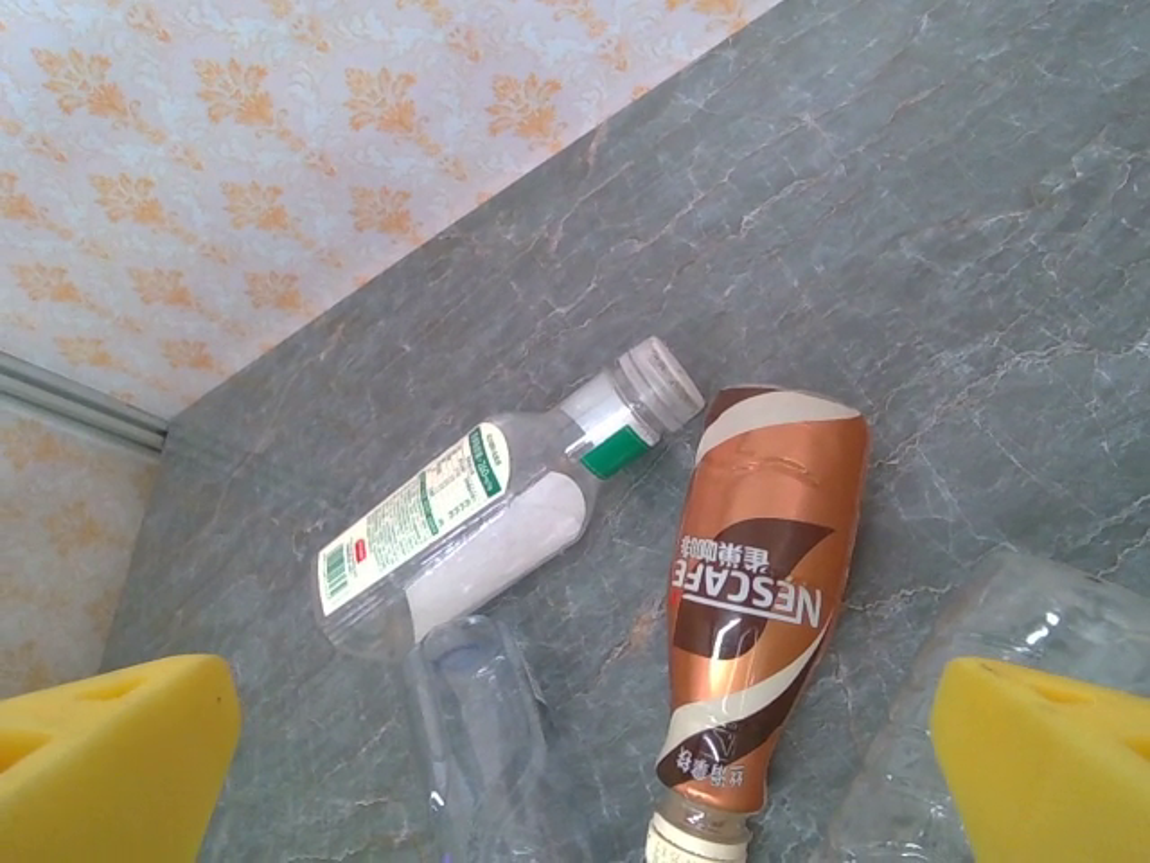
- the white-green bottle at (505, 498) overall length: 20.1 centimetres.
- object width the white-green bottle at (505, 498): 6.6 centimetres.
- greater camera distance (the orange-brown bottle at (768, 525), the white-green bottle at (505, 498)): The white-green bottle.
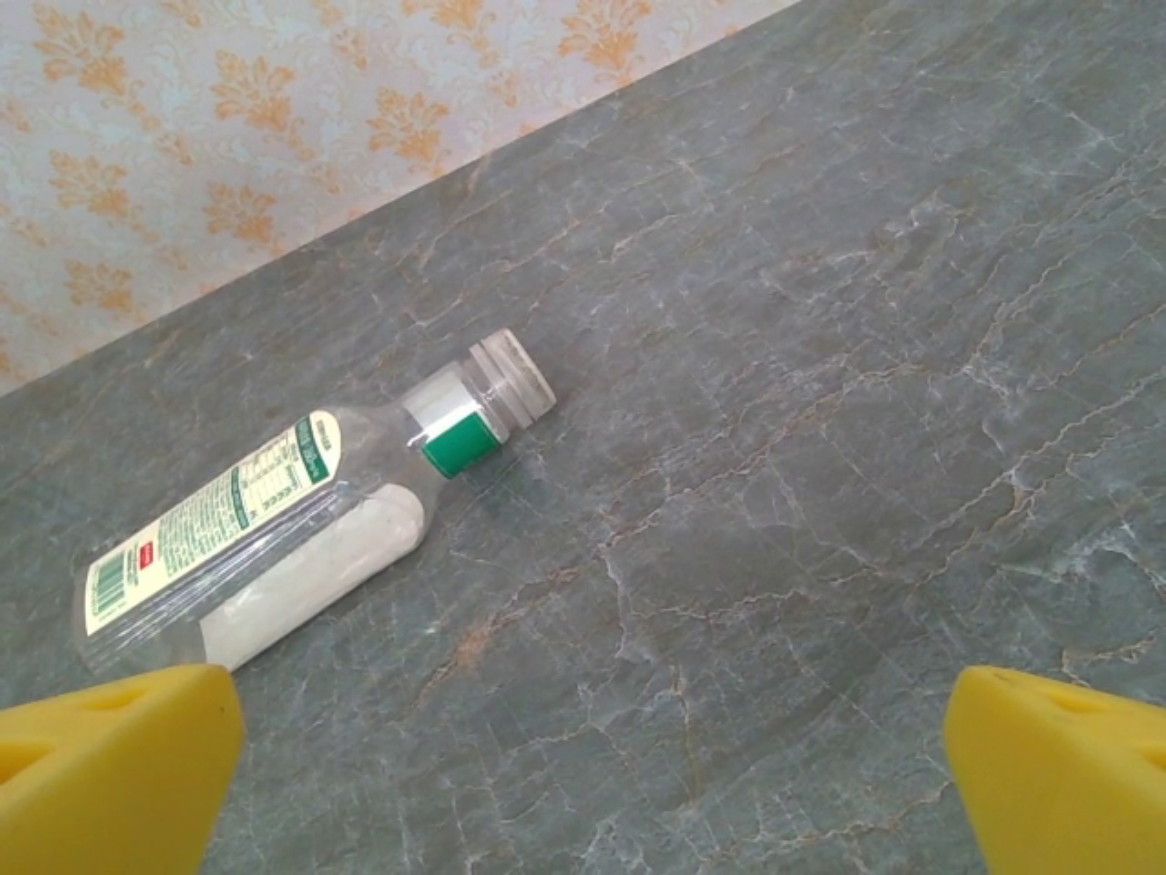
- the bottle at (334, 500) overall length: 20.1 centimetres.
- object width the bottle at (334, 500): 6.8 centimetres.
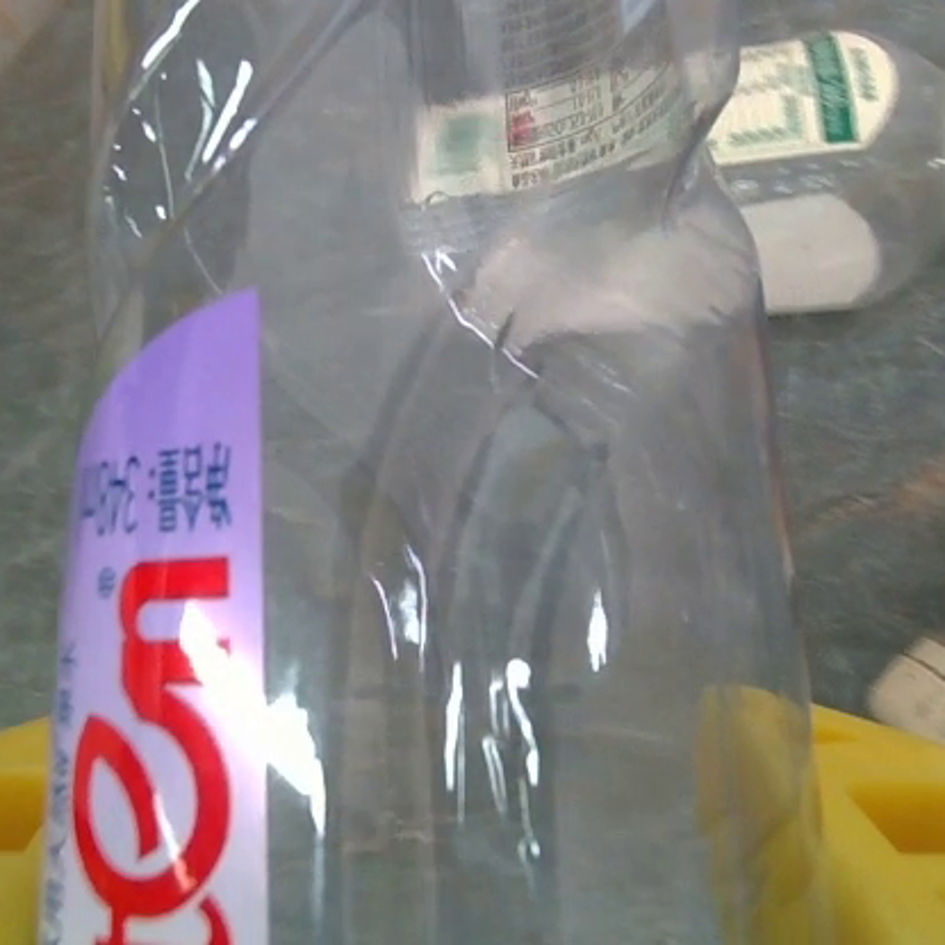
- object width the white-green label at (818, 92): 3.8 centimetres.
